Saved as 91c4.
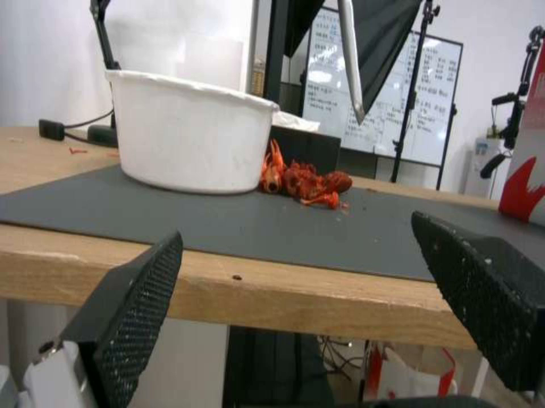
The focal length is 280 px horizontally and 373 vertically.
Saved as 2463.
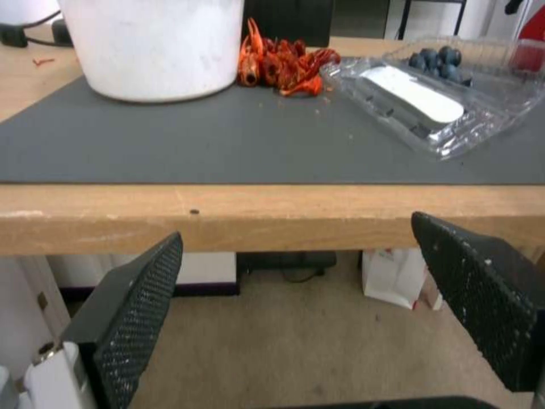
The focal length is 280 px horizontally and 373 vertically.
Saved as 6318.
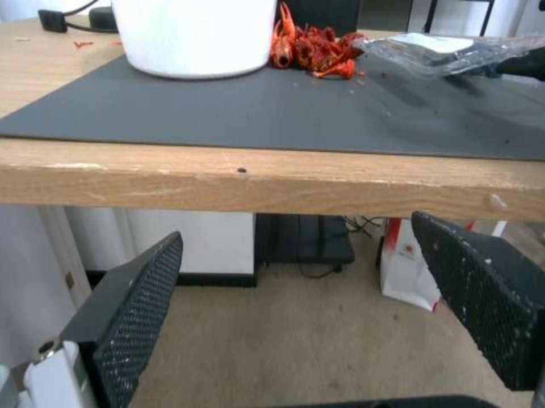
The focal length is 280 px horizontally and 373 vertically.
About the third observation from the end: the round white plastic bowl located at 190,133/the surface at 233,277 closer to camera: The surface at 233,277.
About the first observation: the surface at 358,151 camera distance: 268.6 cm.
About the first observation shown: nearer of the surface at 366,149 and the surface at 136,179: The surface at 136,179.
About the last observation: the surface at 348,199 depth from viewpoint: 18.5 cm.
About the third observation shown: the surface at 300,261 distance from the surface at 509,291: 114.1 cm.
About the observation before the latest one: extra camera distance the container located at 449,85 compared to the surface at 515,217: 11.7 cm.
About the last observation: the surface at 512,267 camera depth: 7.7 cm.
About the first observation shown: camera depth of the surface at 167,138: 30.0 cm.
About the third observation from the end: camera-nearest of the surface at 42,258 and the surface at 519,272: The surface at 519,272.
